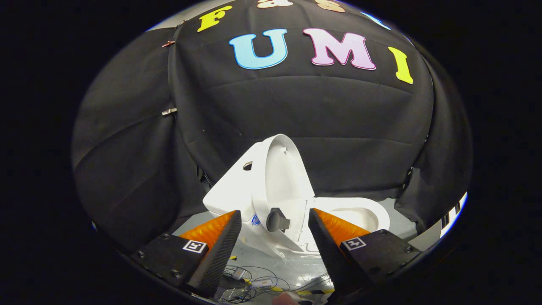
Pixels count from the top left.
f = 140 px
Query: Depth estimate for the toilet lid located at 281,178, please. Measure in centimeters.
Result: 45.4 centimeters
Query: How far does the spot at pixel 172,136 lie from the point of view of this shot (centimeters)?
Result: 79.2 centimeters
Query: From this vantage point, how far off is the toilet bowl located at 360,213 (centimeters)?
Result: 53.7 centimeters
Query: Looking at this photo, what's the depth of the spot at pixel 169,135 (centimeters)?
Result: 76.2 centimeters
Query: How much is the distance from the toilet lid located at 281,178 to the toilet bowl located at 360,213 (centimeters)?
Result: 47.0 centimeters
